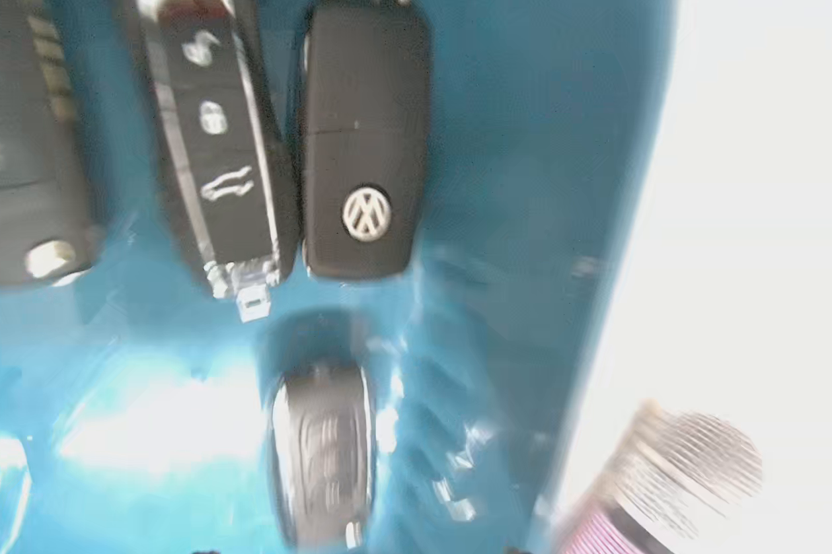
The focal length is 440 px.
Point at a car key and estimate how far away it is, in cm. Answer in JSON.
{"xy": [365, 45], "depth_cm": 9.5}
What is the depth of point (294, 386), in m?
0.124
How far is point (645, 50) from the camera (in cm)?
7.1
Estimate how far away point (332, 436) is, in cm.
12.7
